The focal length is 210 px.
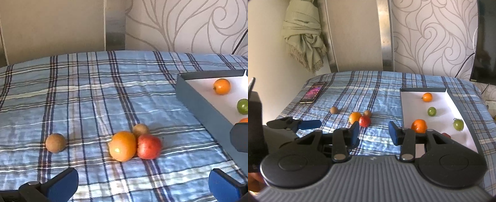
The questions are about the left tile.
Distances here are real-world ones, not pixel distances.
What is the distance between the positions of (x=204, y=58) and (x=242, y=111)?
231 mm

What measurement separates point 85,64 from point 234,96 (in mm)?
309

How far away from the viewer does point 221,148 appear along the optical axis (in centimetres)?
25.6

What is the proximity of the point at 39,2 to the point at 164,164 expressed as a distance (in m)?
0.482

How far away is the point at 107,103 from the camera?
0.342 meters

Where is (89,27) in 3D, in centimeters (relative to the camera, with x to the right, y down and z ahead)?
(-9.3, -19.3, 53.0)

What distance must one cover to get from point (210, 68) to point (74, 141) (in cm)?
35.7

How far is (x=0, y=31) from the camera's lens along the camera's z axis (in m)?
0.483

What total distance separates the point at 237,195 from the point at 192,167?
0.152m

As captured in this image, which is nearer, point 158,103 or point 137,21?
point 158,103

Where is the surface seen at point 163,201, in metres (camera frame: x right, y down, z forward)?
(0.039, 0.102, 0.197)

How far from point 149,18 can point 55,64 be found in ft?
1.032

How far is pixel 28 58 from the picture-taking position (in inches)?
21.45

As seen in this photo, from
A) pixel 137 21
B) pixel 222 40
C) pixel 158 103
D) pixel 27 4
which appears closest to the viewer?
pixel 158 103

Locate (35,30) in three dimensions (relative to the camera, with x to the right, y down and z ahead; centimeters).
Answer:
(-23.7, -18.9, 50.9)

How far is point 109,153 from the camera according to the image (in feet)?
0.790

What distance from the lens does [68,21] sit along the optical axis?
1.685 ft

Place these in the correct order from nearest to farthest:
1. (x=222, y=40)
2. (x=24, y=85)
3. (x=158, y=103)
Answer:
(x=158, y=103) < (x=24, y=85) < (x=222, y=40)

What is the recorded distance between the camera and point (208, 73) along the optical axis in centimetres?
36.5

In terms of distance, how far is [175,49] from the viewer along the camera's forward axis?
0.658 metres

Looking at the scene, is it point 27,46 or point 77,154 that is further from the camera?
point 27,46

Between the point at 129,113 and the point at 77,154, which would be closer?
the point at 77,154

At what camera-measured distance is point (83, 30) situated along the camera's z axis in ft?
1.748
